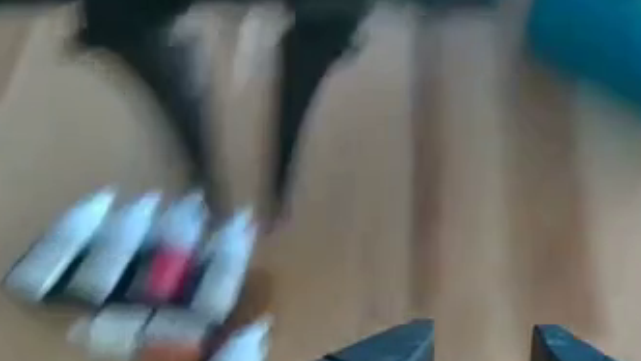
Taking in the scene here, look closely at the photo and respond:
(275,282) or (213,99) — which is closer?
(275,282)

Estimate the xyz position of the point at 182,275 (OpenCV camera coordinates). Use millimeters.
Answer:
(-52, 37, 251)

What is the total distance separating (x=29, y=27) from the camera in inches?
13.16

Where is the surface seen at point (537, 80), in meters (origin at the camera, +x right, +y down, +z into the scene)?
(0.118, -0.055, 0.333)

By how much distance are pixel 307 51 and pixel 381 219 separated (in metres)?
0.097

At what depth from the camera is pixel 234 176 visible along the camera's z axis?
29.3cm

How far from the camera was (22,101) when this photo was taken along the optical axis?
0.311m

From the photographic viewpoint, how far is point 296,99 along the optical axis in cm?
22.3

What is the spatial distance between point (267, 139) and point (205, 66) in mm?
48

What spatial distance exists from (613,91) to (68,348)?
284 millimetres

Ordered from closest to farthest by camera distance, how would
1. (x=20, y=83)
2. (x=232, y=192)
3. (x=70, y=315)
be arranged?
(x=70, y=315) < (x=232, y=192) < (x=20, y=83)

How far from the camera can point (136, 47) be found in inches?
8.29

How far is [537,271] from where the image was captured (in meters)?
0.271

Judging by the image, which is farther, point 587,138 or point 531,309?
point 587,138

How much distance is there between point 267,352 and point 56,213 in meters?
0.107

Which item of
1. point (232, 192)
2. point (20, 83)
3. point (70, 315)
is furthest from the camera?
point (20, 83)

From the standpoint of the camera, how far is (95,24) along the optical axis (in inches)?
8.29

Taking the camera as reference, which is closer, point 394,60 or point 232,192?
point 232,192

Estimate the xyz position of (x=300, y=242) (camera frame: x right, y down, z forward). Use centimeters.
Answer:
(-0.8, 2.7, 27.6)

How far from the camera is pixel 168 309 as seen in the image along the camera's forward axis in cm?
24.3

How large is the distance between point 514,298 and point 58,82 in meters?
0.231

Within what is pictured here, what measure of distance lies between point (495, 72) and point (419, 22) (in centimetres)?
5.1

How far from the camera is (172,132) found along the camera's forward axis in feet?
0.761
